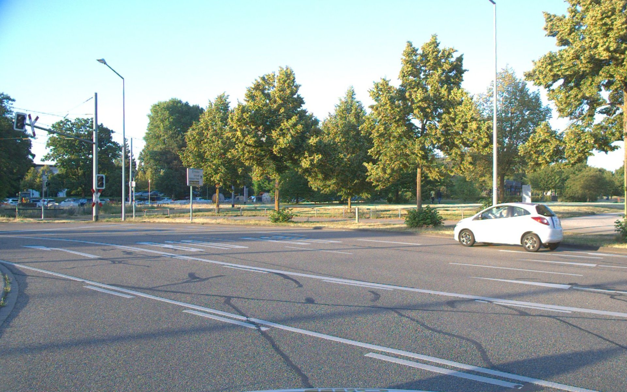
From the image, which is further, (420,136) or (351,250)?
(420,136)

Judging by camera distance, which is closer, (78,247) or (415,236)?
(78,247)

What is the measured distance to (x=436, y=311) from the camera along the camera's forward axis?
7.35 m

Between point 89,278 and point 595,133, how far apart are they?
1877 centimetres

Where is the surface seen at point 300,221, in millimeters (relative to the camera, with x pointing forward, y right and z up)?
(34207, -1198, -1763)

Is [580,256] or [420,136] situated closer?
[580,256]

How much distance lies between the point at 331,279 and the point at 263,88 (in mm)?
24941

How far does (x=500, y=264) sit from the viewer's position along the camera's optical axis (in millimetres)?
12974

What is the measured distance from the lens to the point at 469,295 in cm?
866

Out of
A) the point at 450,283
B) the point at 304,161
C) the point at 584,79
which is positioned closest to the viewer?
the point at 450,283

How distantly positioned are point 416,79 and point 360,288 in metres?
21.0

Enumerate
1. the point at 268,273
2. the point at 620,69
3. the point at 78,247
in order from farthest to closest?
1. the point at 620,69
2. the point at 78,247
3. the point at 268,273

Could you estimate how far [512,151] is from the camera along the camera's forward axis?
30.1 metres

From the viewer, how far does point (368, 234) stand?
23902 mm

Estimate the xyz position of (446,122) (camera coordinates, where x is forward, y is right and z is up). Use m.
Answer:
(25.24, 6.13, 3.20)

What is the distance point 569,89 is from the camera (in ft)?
71.6

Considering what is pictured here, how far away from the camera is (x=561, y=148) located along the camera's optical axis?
21.7 metres

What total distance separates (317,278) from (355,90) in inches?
1244

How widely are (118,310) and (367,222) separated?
82.1ft

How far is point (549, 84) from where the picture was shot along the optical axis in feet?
70.1

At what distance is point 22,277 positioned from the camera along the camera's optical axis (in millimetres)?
10054

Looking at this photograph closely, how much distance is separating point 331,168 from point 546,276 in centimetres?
2355

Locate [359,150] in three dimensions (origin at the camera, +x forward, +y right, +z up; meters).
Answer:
(39.66, 3.04, 3.04)
